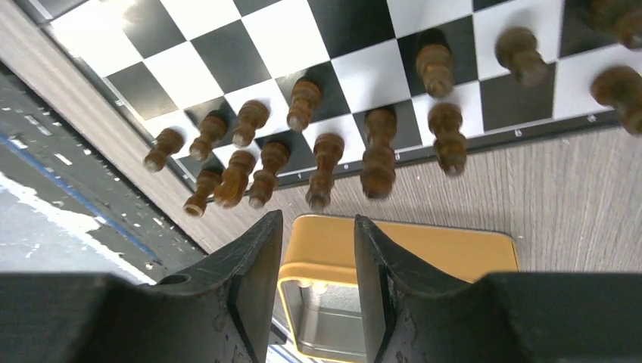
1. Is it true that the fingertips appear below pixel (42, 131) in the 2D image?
Yes
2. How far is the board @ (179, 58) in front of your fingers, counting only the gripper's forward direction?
7.3 centimeters
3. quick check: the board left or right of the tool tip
Left
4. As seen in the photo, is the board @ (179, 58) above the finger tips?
Yes
